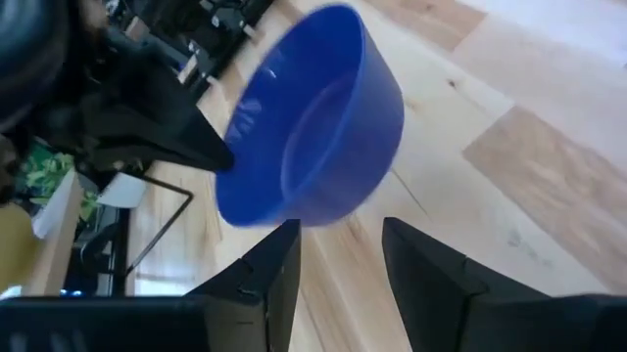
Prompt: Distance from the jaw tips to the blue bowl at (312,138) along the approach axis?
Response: 10.3 centimeters.

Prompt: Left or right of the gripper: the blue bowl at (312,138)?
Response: Left.

